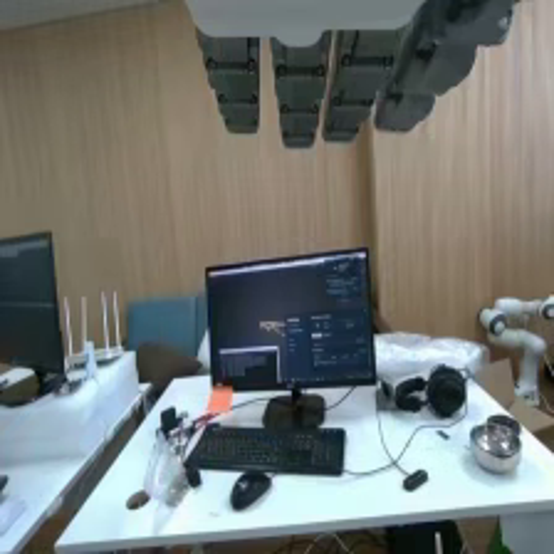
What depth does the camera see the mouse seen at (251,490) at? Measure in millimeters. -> 822 mm.
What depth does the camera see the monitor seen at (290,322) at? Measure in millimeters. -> 1120 mm.
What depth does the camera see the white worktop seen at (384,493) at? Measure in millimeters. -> 799 mm.
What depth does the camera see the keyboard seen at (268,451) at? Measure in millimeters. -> 972 mm.
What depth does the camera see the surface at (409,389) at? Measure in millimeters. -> 1133 mm.
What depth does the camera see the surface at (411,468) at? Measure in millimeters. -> 861 mm.
